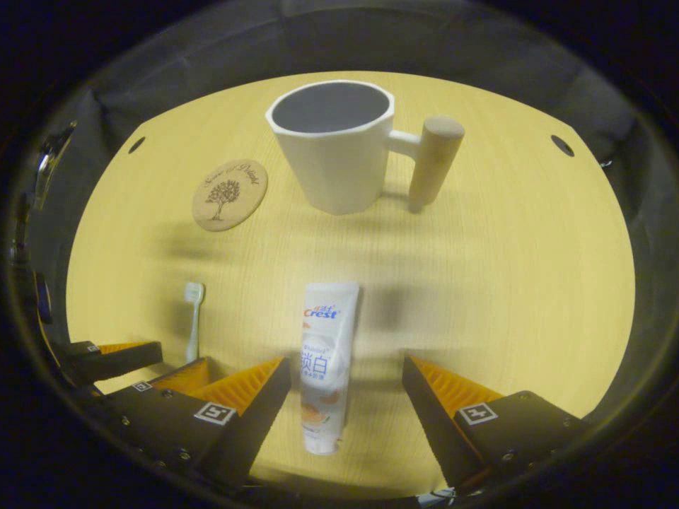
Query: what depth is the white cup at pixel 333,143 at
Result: It's about 10.4 cm away.
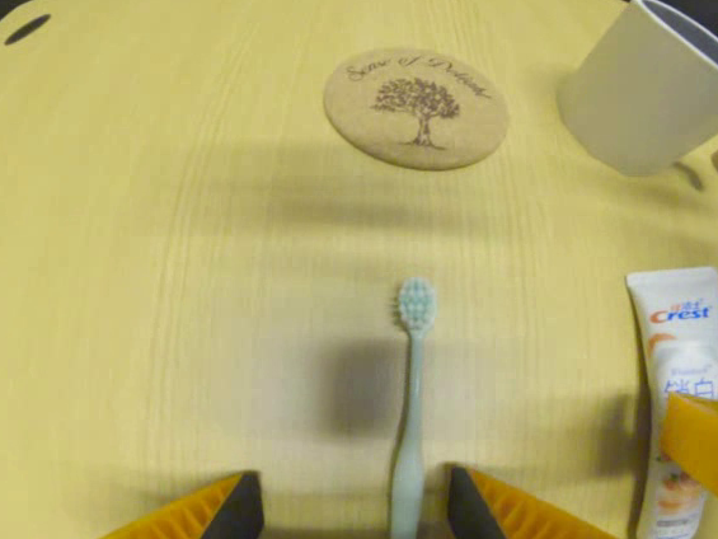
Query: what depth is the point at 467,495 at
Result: It's about 10.6 cm away.
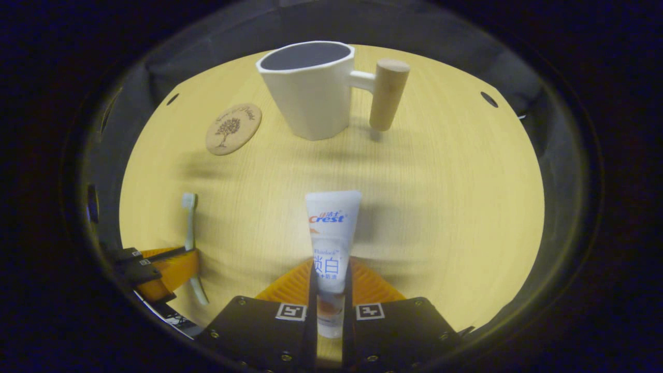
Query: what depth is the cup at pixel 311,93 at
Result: It's about 9.4 cm away.
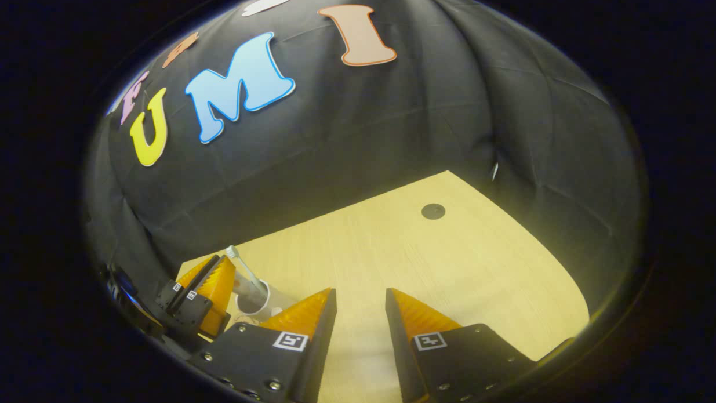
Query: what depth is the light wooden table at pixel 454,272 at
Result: It's about 25.2 cm away.
